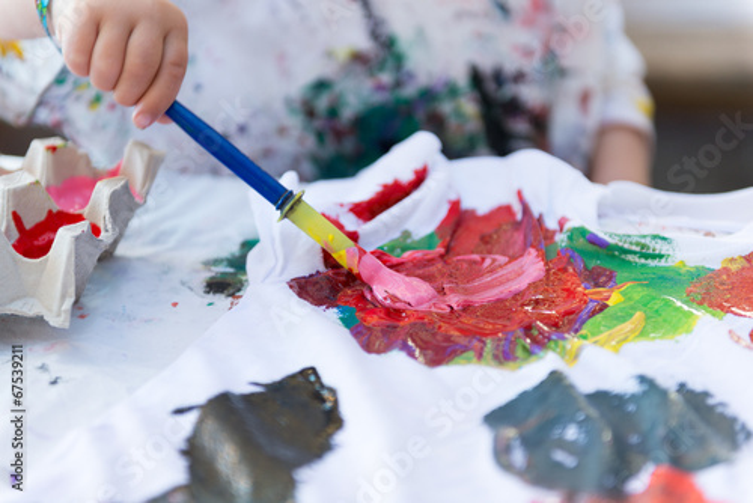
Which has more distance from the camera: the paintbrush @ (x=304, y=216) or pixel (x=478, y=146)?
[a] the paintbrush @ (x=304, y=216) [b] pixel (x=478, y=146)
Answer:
[b]
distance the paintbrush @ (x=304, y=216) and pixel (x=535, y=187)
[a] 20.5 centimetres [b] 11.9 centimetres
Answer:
[b]
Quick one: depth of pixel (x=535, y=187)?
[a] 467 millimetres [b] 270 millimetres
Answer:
[a]
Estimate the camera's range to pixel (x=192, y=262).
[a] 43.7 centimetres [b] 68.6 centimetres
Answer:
[a]
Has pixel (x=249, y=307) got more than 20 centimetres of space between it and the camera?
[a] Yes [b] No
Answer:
[a]
